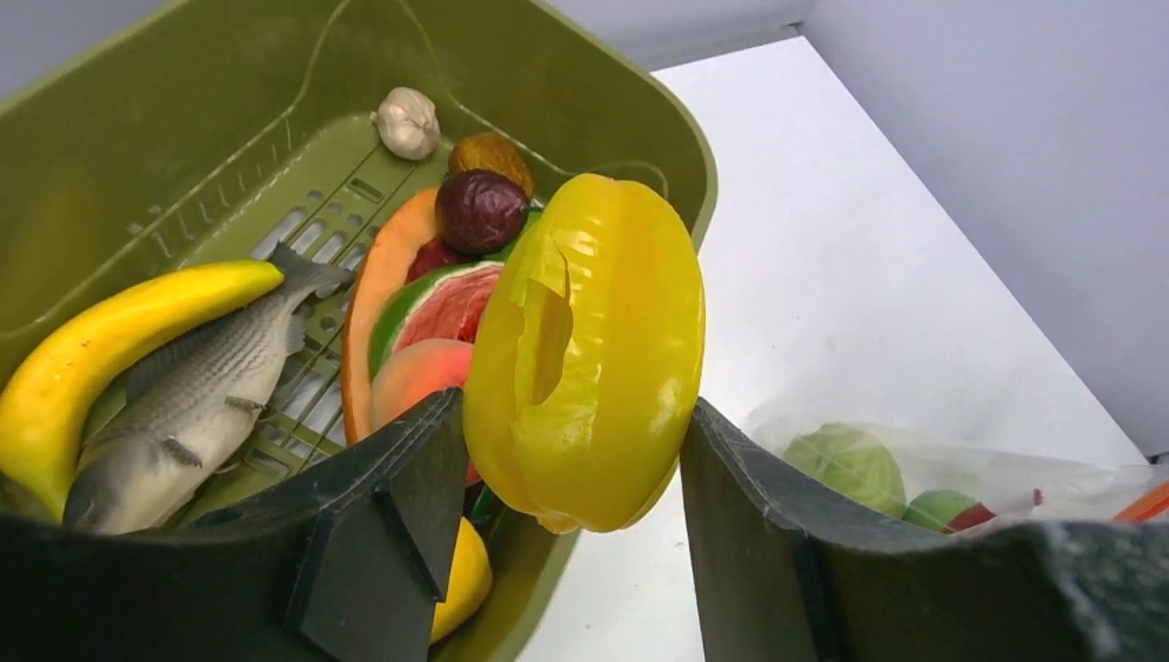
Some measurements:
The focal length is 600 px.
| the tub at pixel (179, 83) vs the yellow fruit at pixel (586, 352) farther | the tub |
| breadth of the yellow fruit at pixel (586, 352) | 5 centimetres |
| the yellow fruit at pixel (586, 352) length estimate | 9 centimetres |
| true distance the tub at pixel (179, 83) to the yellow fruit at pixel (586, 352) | 31 centimetres |
